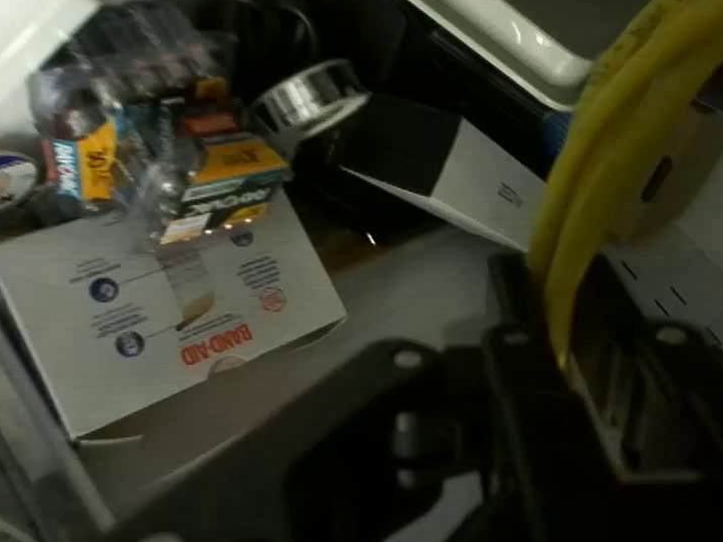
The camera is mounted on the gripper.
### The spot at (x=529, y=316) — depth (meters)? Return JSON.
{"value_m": 0.131}

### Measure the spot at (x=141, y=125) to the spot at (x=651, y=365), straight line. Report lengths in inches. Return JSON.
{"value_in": 11.5}

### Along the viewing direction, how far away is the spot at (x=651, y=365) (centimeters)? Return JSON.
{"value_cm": 11.4}

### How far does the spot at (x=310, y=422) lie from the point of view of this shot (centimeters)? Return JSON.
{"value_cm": 10.2}

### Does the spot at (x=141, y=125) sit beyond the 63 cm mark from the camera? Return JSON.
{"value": false}

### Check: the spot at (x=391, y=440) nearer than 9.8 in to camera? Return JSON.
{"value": true}

